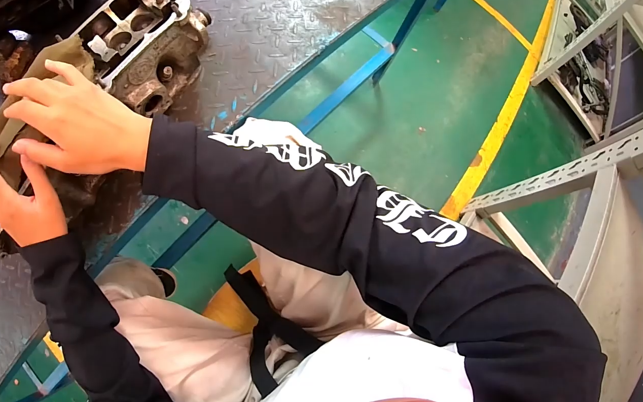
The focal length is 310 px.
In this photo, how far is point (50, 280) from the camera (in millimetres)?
210

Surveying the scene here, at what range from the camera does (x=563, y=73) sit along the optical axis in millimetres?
1272

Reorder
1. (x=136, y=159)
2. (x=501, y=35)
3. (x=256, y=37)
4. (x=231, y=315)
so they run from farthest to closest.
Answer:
(x=501, y=35) > (x=231, y=315) > (x=256, y=37) > (x=136, y=159)

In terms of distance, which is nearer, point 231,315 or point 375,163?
point 231,315

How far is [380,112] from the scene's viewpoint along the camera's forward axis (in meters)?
1.222

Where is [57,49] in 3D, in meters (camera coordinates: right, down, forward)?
(-0.294, -0.165, 0.223)

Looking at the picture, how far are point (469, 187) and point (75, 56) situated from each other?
4.320 feet

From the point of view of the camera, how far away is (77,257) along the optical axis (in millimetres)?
240

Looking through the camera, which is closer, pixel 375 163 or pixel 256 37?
pixel 256 37

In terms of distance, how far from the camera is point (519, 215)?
126.5cm

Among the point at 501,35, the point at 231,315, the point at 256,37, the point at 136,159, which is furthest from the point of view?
the point at 501,35

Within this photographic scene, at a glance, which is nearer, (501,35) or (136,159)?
(136,159)

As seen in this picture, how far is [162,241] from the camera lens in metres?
1.005

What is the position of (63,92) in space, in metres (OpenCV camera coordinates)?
(-0.221, -0.090, 0.188)

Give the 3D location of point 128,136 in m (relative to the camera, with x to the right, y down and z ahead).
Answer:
(-0.168, -0.054, 0.230)

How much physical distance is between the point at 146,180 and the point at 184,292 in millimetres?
989

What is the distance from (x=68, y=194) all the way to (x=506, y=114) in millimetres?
1675

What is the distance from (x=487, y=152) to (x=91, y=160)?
1.418 metres

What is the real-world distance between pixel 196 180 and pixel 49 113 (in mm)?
152

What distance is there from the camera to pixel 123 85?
28.4cm

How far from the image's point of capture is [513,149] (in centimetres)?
129.0

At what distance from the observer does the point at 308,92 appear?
117.1 cm

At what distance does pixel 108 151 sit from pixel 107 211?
0.181m
